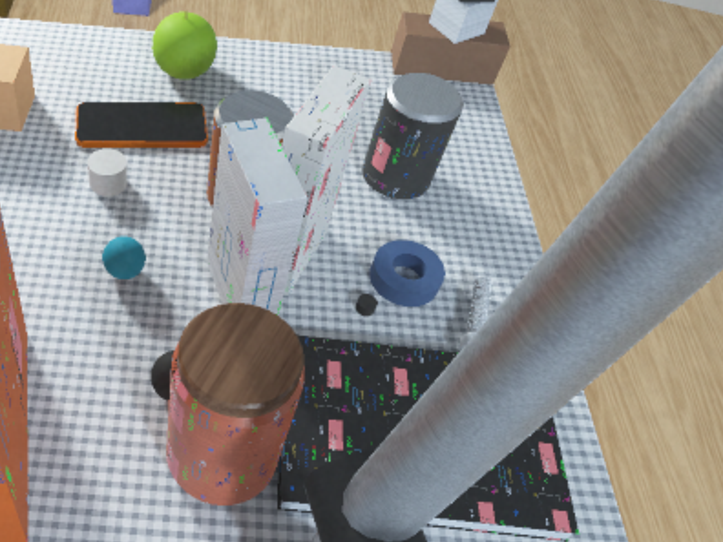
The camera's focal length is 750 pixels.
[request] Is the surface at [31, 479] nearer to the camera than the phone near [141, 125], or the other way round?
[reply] surface at [31, 479]
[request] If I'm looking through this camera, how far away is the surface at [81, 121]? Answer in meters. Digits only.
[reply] 0.774
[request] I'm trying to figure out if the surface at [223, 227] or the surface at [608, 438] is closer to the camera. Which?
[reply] surface at [223, 227]
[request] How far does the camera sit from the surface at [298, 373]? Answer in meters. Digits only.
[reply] 0.467
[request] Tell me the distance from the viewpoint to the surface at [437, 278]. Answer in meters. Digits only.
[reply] 0.728
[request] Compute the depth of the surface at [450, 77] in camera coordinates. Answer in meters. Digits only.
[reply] 0.965
